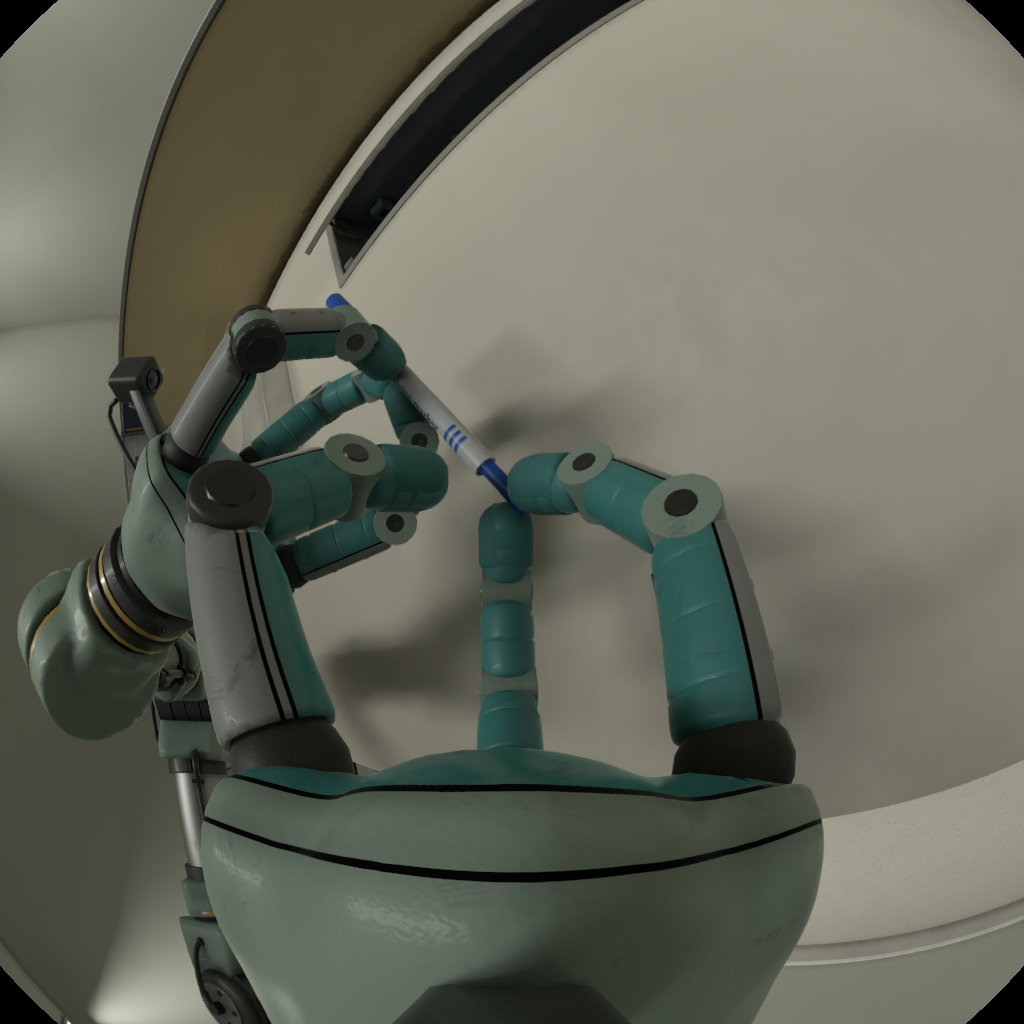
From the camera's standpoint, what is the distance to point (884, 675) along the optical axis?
131 mm

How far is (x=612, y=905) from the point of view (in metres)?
0.018

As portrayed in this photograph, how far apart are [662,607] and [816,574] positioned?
0.143 m

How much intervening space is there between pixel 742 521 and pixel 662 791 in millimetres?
173

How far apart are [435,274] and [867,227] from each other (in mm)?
278

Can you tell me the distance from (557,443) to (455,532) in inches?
4.22

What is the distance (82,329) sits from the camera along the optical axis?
1146 millimetres

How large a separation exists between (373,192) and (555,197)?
0.941 ft

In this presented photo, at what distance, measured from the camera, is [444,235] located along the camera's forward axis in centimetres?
25.8

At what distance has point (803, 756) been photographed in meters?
0.159

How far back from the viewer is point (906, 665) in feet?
0.405

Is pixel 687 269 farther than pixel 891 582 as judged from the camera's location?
Yes

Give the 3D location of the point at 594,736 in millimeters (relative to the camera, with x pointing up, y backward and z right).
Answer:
(-152, -247, 56)

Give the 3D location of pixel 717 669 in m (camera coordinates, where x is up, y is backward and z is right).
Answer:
(-0.023, -0.051, 0.030)

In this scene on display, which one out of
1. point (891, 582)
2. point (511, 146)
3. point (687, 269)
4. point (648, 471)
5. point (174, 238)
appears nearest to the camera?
point (648, 471)

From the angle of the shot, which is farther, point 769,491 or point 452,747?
point 452,747

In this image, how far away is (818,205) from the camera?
4.56 inches

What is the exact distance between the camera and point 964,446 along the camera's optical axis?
0.322ft

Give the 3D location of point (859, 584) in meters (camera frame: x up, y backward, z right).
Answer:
(-0.033, -0.140, 0.159)

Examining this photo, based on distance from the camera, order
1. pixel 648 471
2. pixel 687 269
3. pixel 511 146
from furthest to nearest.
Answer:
pixel 511 146 → pixel 687 269 → pixel 648 471

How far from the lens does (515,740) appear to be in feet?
0.328

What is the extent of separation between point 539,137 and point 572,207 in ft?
0.237
